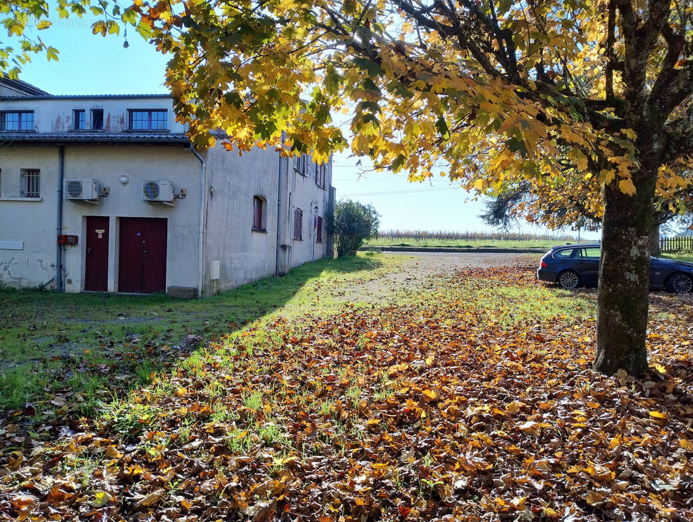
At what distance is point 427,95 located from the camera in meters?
3.11

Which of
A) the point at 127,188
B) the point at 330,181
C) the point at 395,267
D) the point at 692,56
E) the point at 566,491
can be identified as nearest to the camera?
the point at 566,491

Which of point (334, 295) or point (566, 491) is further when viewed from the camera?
point (334, 295)

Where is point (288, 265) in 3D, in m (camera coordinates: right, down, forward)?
(-2.52, 0.18, 18.45)

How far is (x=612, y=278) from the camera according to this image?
4.80 m

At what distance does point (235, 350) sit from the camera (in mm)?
6375

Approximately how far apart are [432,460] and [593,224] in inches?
955

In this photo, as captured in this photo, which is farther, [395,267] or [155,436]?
[395,267]

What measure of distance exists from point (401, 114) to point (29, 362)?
572 cm

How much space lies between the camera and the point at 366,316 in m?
9.00

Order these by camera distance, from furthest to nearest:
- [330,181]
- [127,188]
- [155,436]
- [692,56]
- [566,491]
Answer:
1. [330,181]
2. [127,188]
3. [692,56]
4. [155,436]
5. [566,491]

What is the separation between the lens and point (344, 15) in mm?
4367

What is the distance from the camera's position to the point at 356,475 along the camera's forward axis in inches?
122

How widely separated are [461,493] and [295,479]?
1165 mm

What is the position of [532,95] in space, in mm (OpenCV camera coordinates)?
(1830, -1631, 4215)

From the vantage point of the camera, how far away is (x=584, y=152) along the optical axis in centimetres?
458

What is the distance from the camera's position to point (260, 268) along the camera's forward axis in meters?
15.9

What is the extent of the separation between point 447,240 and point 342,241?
27.0m

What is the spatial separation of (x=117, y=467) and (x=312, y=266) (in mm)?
17968

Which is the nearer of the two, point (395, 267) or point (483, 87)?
point (483, 87)

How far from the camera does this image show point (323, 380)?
5.02 metres

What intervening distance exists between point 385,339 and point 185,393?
3306 millimetres

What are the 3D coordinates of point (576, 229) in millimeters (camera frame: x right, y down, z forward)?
(13189, -1815, 24516)
